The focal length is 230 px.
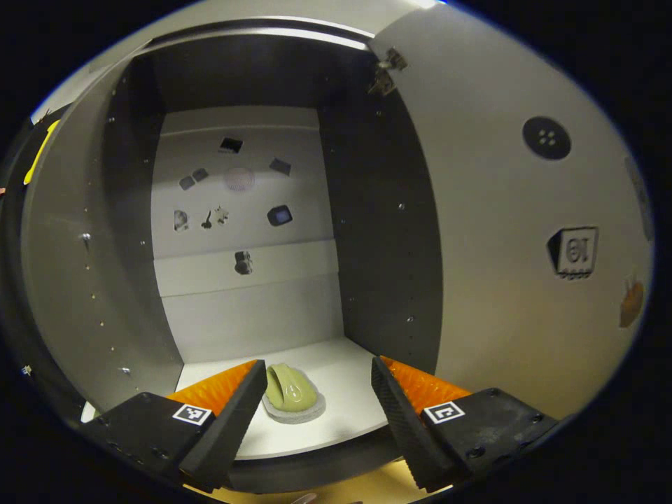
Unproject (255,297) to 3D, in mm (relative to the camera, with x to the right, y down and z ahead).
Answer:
(-150, 98, 391)

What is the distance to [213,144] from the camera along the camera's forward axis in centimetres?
35.9

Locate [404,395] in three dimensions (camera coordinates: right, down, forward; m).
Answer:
(0.037, 0.082, 0.088)

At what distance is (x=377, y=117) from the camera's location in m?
0.260

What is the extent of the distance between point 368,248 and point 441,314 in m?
0.169

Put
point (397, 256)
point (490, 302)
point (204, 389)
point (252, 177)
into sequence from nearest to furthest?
point (204, 389) → point (490, 302) → point (397, 256) → point (252, 177)

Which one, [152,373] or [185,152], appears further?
[185,152]

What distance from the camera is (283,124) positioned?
424 millimetres

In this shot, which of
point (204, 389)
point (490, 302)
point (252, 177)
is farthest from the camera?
point (252, 177)

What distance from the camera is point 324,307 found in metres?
0.453

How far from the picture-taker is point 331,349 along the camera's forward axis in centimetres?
41.2

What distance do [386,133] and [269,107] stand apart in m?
0.340

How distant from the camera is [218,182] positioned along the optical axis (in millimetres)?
368

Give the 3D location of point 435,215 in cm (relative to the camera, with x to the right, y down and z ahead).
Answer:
(10.4, -4.3, 21.6)

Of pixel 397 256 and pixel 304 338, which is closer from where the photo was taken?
pixel 397 256

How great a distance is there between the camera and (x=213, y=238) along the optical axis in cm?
36.2

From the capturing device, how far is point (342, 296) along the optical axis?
461 millimetres

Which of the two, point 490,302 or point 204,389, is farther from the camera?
point 490,302

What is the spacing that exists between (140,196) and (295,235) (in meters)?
0.306

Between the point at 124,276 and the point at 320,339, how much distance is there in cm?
39.4

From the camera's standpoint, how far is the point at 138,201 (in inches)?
9.55

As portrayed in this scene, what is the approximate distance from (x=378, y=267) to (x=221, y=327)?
310mm

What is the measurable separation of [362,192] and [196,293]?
352mm
